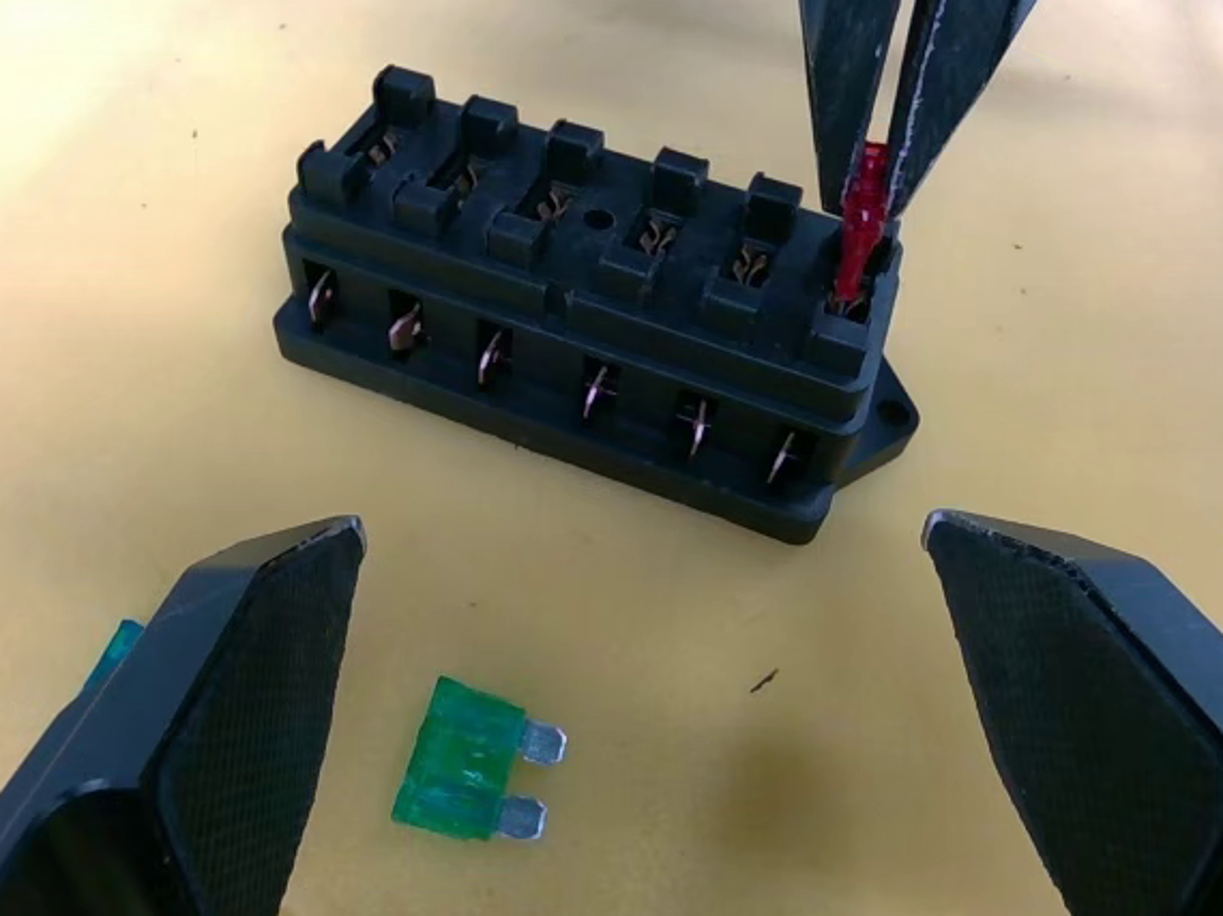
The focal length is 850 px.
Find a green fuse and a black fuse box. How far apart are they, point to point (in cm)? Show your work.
Green fuse: pixel (473, 758), depth: about 10.7 cm
Black fuse box: pixel (586, 357), depth: about 13.1 cm
Gap across the image: about 5.6 cm
Depth gap = 13.1 - 10.7 = 2.4 cm
Straight-line distance = sqrt(gap across the image^2 + depth gap^2) = sqrt(5.6^2 + 2.4^2) = 6.1 cm
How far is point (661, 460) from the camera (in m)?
0.13
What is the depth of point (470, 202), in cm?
13.8
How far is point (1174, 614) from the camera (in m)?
0.07
